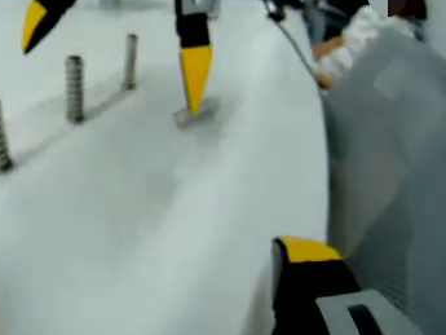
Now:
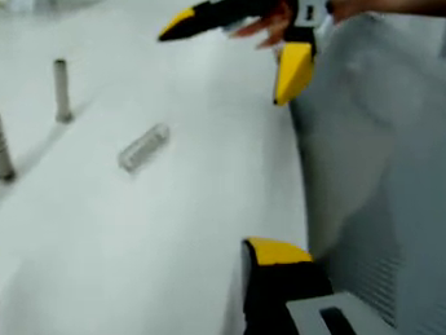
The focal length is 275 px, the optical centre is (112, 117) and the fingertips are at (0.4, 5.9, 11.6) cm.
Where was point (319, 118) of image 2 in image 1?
[351, 142]
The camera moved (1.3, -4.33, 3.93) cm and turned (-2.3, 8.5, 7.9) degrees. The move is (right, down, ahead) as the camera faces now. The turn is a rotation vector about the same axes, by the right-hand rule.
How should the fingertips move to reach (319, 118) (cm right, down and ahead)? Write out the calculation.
Match in image 1: (351, 142)
Lens distortion: too large to triangulate
Estimated depth ≈ 23.0 cm
Right of the camera ≈ 21.9 cm
Down from the camera ≈ 0.1 cm
From the fingertips = (right, down, depth) − fingertips = (21.9, 0.1, 23.0) − (0.4, 5.9, 11.6) = (21.5, -5.8, 11.4) cm
Between the fingers? no
